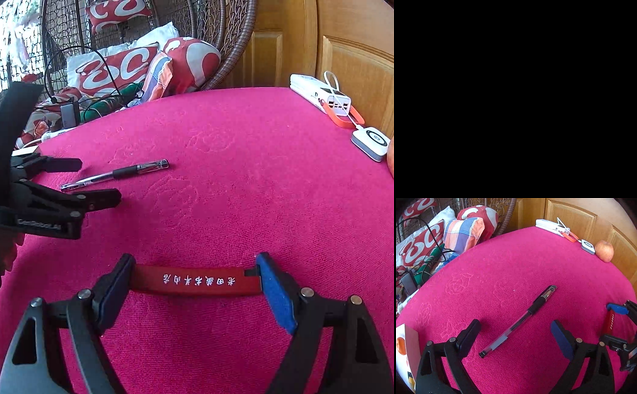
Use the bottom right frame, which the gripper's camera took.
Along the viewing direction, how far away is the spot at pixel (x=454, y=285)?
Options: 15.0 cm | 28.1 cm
15.0 cm
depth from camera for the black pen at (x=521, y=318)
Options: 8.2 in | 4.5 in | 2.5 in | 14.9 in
4.5 in
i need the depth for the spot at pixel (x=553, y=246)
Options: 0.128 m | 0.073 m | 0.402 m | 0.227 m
0.227 m
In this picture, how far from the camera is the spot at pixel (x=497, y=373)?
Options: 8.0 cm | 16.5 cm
8.0 cm
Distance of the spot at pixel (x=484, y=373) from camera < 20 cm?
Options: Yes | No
Yes
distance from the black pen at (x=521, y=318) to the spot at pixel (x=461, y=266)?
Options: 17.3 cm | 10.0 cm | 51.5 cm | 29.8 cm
17.3 cm
